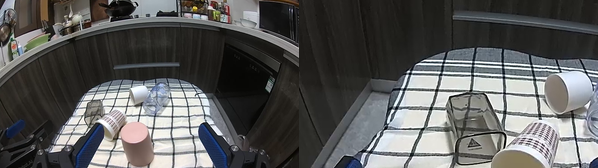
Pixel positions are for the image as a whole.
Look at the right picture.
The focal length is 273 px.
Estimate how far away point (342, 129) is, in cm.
97.9
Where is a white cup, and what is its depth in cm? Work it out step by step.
Position in the image: (568, 91)
Edge pixels: (565, 72), (571, 111)
Size in pixels = sqrt((571 - 565)^2 + (111 - 72)^2) = 39 px
Physical size: about 6.4 cm
Distance = focal length * physical size / size in pixels = 273 * 6.4 / 39 = 44.8 cm
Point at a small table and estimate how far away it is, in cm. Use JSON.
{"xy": [399, 91], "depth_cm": 48.6}
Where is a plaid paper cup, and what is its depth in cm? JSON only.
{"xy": [526, 161], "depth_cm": 29.1}
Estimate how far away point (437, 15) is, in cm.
99.8
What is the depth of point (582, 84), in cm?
42.7
